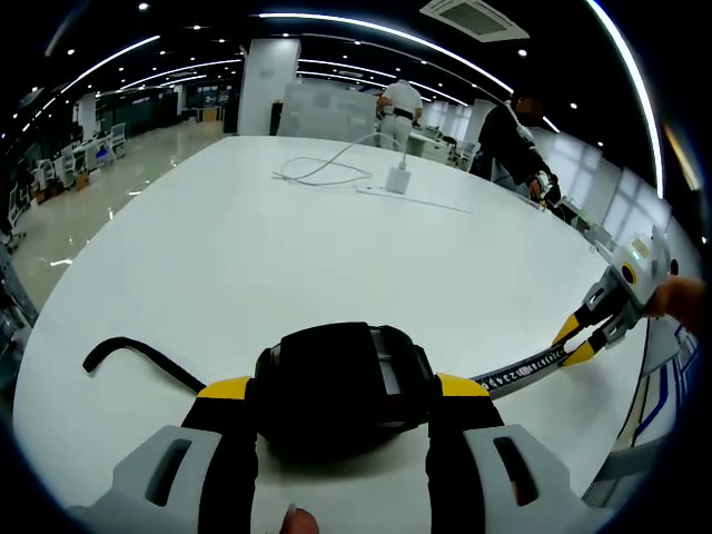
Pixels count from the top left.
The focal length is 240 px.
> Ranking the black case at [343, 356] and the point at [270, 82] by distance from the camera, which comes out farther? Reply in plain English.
The point at [270, 82] is farther.
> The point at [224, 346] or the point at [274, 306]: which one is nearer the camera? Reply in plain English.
The point at [224, 346], it seems.
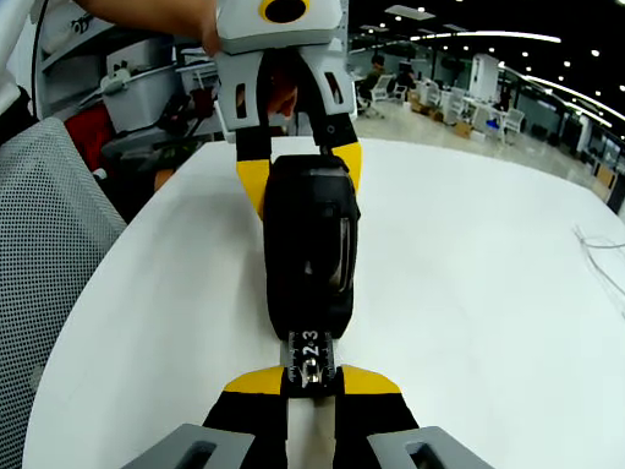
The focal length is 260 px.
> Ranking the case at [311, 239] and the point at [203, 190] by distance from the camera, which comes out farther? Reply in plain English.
The point at [203, 190] is farther.
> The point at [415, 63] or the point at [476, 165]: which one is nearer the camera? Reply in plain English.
The point at [476, 165], it seems.
